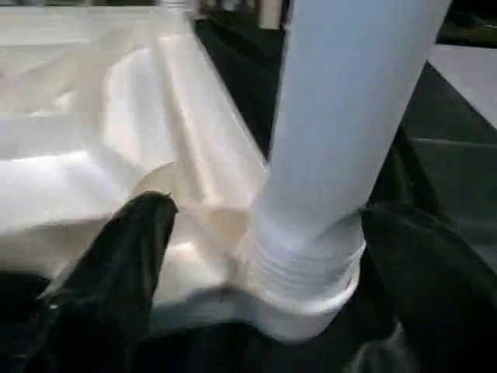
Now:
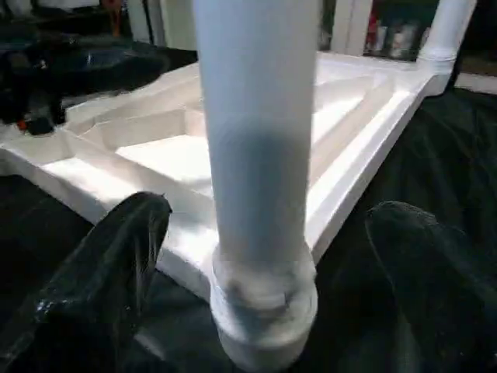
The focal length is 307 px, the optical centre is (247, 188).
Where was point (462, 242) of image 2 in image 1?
on the gripper
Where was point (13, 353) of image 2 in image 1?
on the gripper
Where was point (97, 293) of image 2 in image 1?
on the gripper
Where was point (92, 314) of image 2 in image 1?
on the gripper
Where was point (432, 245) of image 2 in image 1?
on the gripper
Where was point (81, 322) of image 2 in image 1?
on the gripper
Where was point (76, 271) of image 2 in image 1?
on the gripper
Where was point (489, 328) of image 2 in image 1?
on the gripper
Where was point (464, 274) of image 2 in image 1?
on the gripper
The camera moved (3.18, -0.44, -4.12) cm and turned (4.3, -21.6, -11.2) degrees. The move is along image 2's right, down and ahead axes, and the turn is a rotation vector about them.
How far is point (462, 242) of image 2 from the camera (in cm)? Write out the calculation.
In image 1: it moves with the camera, so can't triangulate
Depth ≈ 7.4 cm
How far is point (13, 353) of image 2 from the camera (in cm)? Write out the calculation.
In image 1: it moves with the camera, so can't triangulate
Depth ≈ 4.7 cm
